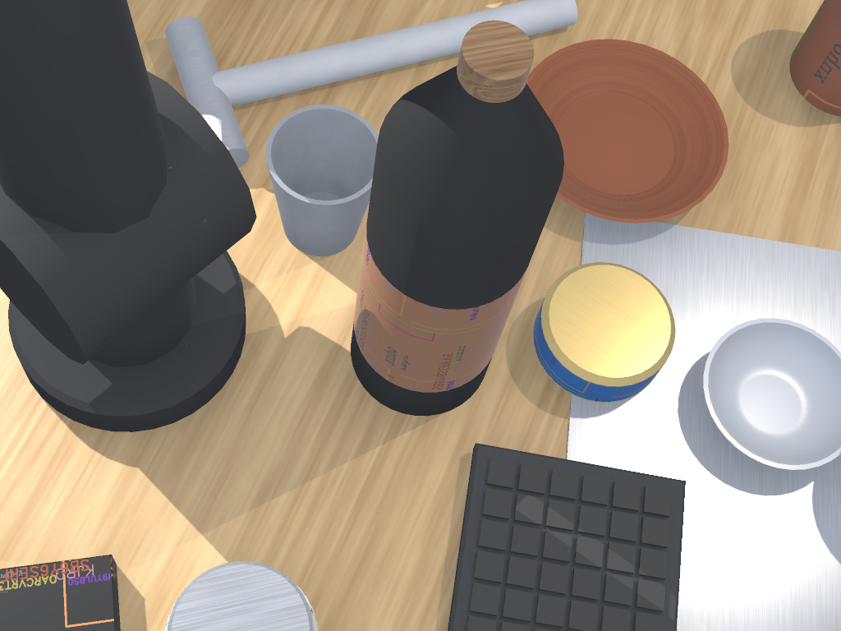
<question>Tell me the distance from the camera to the plate @ (631, 130).</question>
<answer>872 millimeters</answer>
<question>Depth reading at the bowl @ (776, 393)?</question>
<answer>797 millimeters</answer>
<question>Please verify whether the lens is less than 2000 millimeters from point (248, 287).</question>
<answer>yes</answer>
<question>how far away is the cup @ (322, 171) from the hammer @ (330, 60)</question>
<answer>89 millimeters</answer>
<question>Please estimate how far the bowl @ (776, 393) lies from the plate @ (631, 130).</question>
<answer>210 millimeters</answer>
<question>What distance is the hammer @ (330, 60) from the camera at?</question>
<answer>848 millimeters</answer>
<question>Now determine: point (444, 43) or point (471, 571), which is farther from the camera?</question>
<answer>point (444, 43)</answer>
